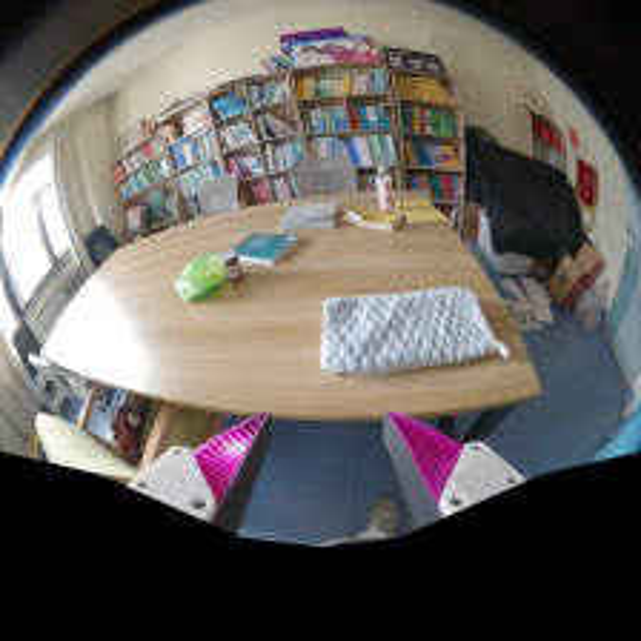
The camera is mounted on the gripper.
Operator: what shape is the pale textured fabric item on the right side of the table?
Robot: roughly rectangular and flat
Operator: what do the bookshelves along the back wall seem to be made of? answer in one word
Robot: wood
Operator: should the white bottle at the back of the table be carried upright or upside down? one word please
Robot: upright
Operator: Say whether the spot @ (413,330) sits closer to the lens than the blue book @ (267,250) does.
Robot: Yes
